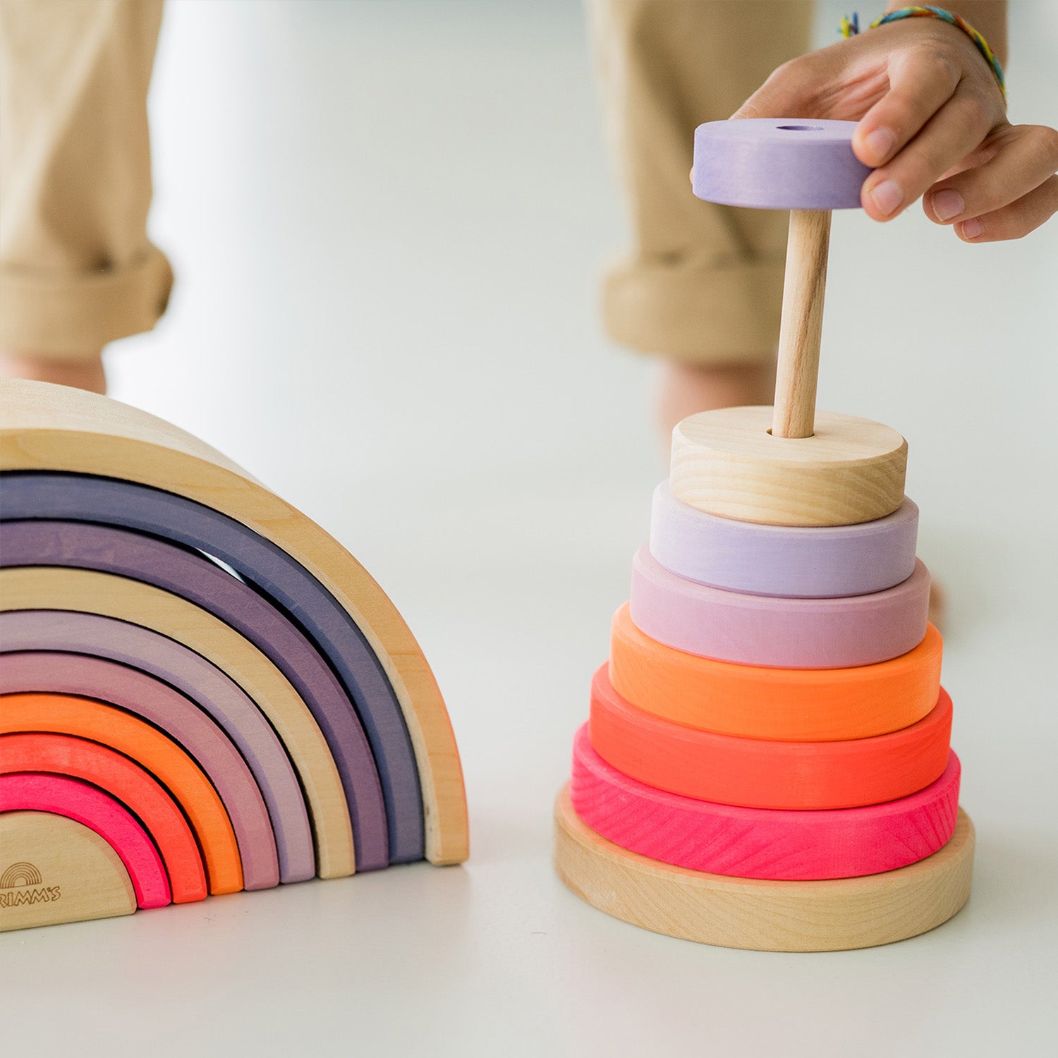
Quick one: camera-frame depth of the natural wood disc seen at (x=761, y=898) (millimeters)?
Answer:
Depth: 697mm.
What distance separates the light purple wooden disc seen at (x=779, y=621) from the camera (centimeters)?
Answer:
Roughly 69.2cm.
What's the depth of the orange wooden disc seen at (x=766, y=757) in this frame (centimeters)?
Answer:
That's 69.4cm.
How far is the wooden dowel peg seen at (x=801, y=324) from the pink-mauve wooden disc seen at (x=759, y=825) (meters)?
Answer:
Just about 0.149m.
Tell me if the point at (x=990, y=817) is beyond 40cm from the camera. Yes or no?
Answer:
Yes.
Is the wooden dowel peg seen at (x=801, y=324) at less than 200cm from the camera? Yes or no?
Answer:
Yes.
